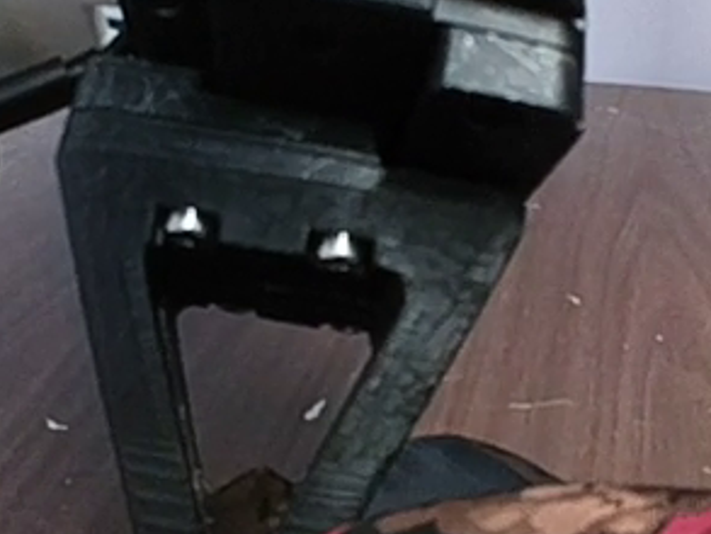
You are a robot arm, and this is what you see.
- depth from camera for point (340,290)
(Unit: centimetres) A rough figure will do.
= 12
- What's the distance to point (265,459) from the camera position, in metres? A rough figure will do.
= 0.19
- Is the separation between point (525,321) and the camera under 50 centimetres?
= Yep
